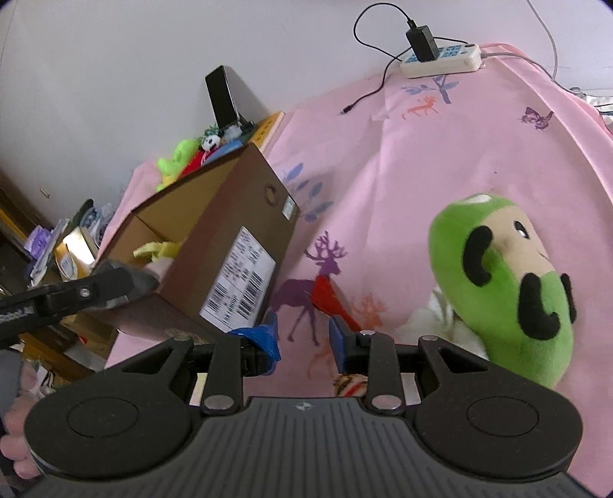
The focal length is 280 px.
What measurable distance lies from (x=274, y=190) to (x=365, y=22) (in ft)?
1.521

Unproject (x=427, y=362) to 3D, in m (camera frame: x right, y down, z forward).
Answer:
(0.035, 0.033, 0.073)

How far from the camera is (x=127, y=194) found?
0.826 m

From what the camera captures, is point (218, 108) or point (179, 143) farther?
point (179, 143)

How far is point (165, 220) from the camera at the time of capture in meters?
0.455

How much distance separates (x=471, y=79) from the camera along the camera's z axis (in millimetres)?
357

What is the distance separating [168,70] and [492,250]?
84.1 centimetres

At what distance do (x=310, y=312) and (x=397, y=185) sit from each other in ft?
0.536

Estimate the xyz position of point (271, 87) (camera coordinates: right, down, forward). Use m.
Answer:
(-0.086, -0.404, 0.627)

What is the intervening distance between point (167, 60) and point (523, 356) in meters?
0.881

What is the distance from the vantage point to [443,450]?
0.039 metres

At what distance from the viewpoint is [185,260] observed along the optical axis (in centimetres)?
20.9

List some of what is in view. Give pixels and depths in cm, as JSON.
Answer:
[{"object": "pink sheet", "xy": [402, 184], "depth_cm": 29.0}, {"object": "green plush toy", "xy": [506, 276], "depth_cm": 11.4}]

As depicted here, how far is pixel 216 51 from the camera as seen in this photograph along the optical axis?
21.99 inches

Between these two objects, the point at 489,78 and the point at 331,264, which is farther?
the point at 489,78

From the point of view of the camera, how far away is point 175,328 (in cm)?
23.1

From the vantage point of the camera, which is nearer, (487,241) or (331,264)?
(487,241)

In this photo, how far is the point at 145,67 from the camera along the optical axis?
597mm
